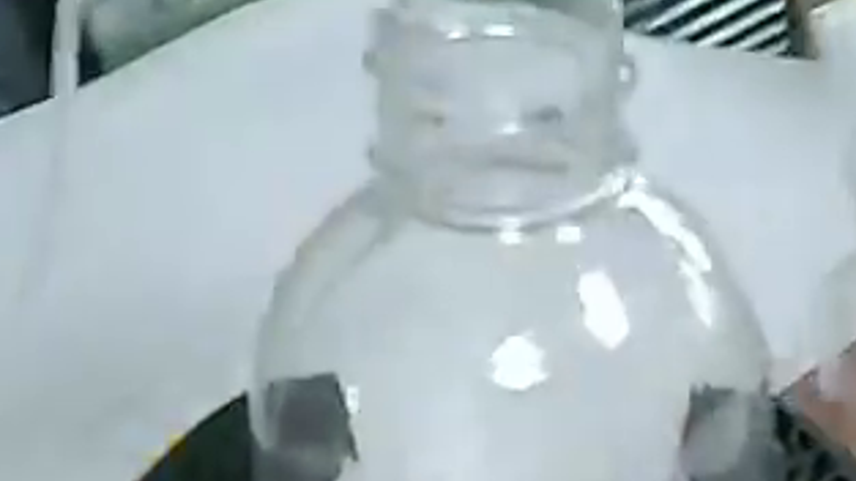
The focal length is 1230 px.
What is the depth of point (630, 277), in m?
0.099
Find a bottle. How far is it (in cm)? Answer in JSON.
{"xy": [515, 411], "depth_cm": 9.7}
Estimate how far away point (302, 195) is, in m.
0.466
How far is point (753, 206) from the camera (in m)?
0.418
